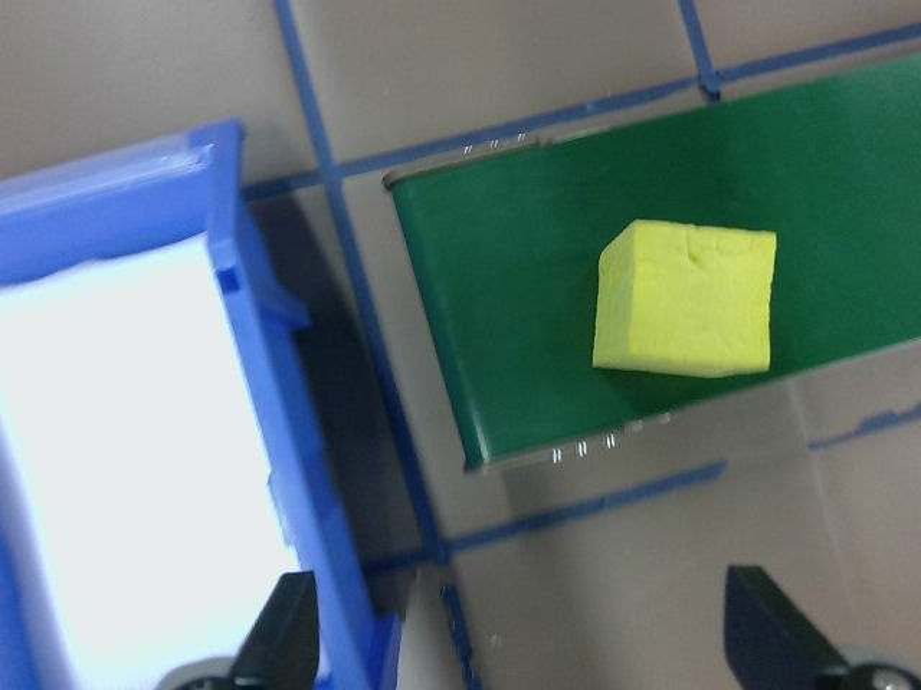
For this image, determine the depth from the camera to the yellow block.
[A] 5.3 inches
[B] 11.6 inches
B
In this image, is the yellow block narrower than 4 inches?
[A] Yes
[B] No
A
